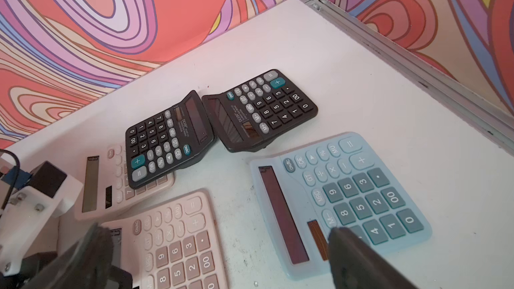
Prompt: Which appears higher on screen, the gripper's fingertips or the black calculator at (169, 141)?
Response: the black calculator at (169, 141)

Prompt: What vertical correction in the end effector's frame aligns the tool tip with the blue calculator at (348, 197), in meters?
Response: 0.095 down

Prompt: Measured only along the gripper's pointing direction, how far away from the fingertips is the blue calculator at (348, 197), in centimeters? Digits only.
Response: 11.6

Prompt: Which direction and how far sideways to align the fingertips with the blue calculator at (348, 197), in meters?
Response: 0.132 right

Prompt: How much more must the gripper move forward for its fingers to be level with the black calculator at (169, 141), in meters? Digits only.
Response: 0.246

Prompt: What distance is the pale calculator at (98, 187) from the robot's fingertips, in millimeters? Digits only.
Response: 343

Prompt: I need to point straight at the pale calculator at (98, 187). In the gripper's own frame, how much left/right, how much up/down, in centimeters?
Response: 20.6 left and 17.6 down

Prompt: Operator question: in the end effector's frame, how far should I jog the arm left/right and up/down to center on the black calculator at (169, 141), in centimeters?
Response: 9.2 left and 11.6 down

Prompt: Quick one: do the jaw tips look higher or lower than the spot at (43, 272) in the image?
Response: higher

